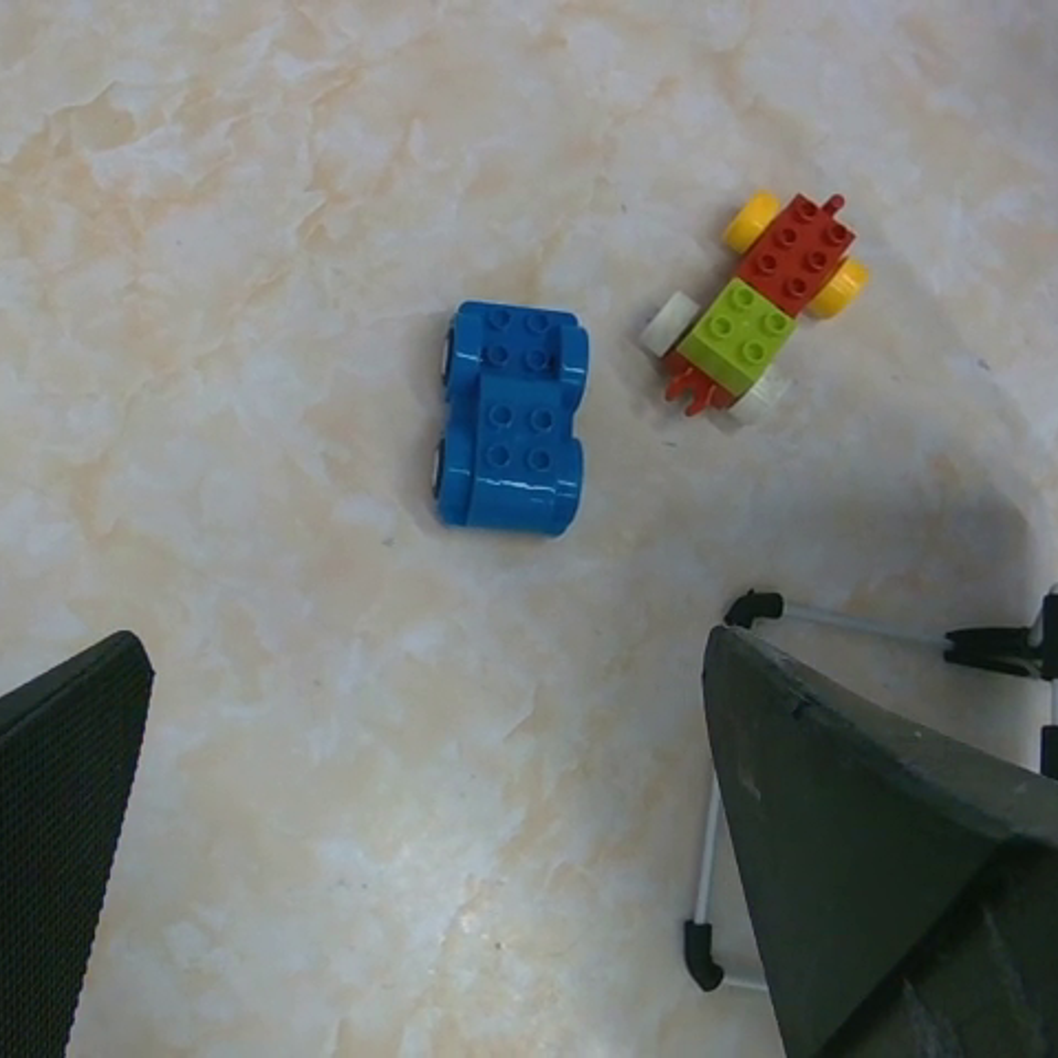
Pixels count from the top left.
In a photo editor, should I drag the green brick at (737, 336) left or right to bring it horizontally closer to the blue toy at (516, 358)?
Left.
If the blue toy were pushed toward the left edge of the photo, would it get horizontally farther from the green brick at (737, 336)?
Yes.
